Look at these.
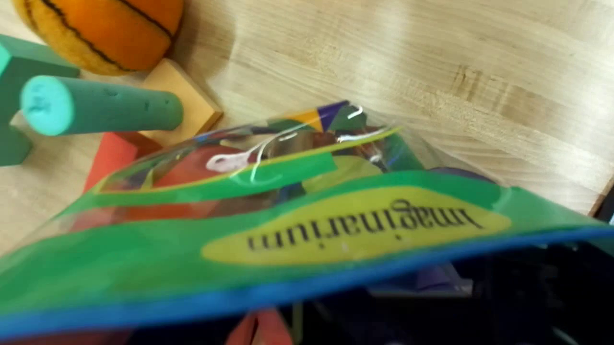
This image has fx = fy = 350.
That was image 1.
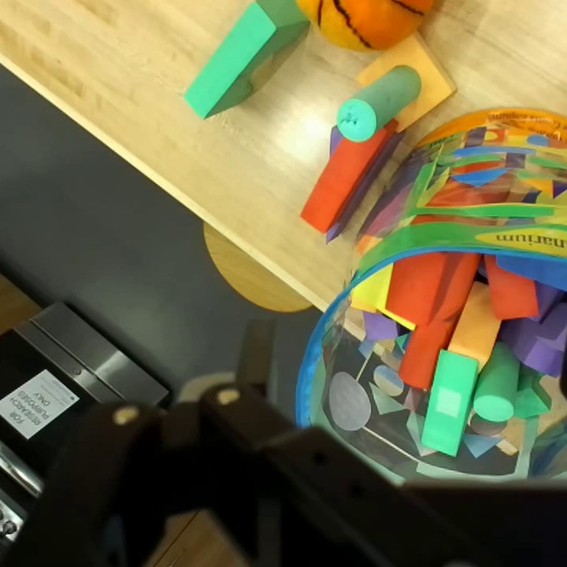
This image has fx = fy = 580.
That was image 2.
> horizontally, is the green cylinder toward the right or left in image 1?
left
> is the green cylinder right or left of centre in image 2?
right
